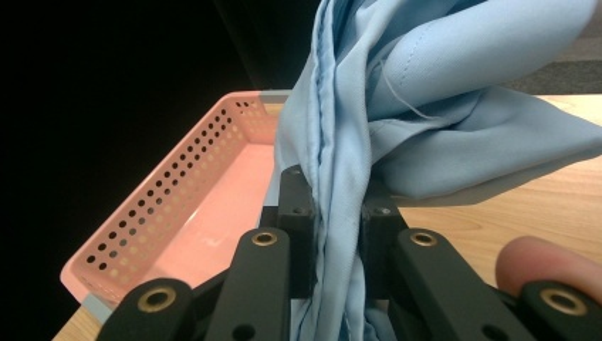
deeper object, the spot at (548, 304) vs the spot at (205, 226) ... the spot at (205, 226)
the spot at (355, 320) z distance from camera ... 76 mm
depth order the spot at (237, 104) vs the spot at (186, 266) - farther ... the spot at (237, 104)
the spot at (48, 215) observed depth ... 850 mm
the spot at (261, 263) depth (from camera) ... 63 mm
